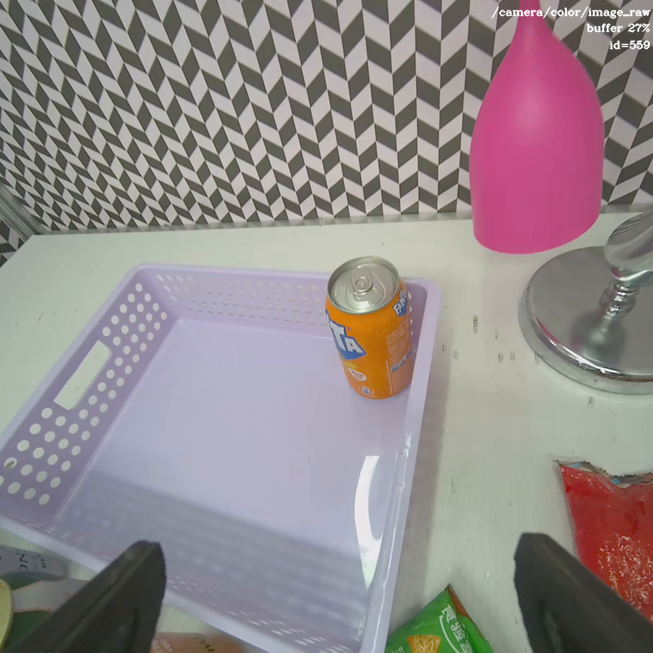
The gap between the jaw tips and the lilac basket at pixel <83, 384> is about 0.427 m.
